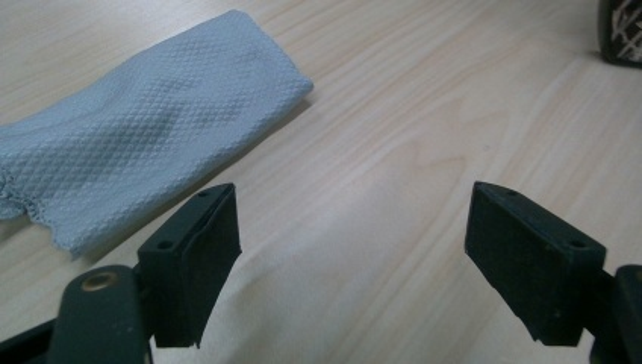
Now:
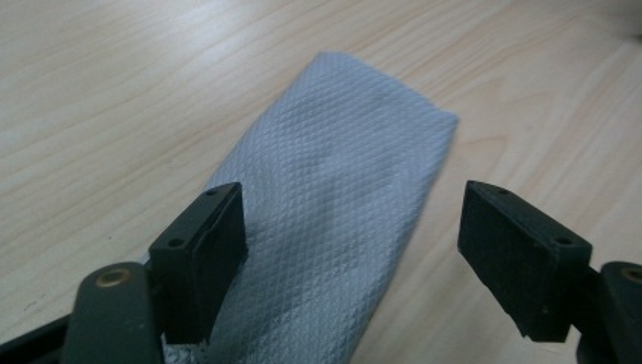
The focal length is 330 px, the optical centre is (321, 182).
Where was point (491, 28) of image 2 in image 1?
[452, 48]
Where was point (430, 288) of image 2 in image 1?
[395, 309]
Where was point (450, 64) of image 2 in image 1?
[413, 86]
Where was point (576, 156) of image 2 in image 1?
[530, 173]
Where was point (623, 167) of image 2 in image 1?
[571, 182]
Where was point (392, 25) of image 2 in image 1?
[358, 48]
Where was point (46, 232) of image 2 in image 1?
[19, 274]
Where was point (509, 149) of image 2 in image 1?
[468, 169]
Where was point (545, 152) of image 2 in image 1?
[502, 170]
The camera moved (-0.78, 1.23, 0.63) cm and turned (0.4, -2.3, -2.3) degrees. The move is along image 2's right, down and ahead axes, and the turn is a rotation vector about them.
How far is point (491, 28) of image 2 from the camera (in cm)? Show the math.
In image 1: (452, 48)
Lens distortion: small
Corrected for the turn = (452, 48) rotated by (-0.4, 2.3, 2.3) degrees = (473, 54)
Disparity in y = 54 - 28 = 26 px
Pixels from centre = 54 - 182 = -128 px
Depth = (focal length * move down - pixels from centre * move ahead) / disparity = (330 * 1.23 - (-128) * 0.63) / 26 = (405.9 - (-80.64)) / 26 = 486.54 / 26 = 18.7 cm
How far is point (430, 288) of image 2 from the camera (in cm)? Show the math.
In image 1: (395, 309)
Lens distortion: small
Corrected for the turn = (395, 309) rotated by (-0.4, 2.3, 2.3) degrees = (404, 316)
Disparity in y = 316 - 288 = 28 px
Pixels from centre = 316 - 182 = 134 px
Depth = (focal length * move down - pixels from centre * move ahead) / disparity = (330 * 1.23 - 134 * 0.63) / 28 = (405.9 - 84.42) / 28 = 321.48 / 28 = 11.5 cm
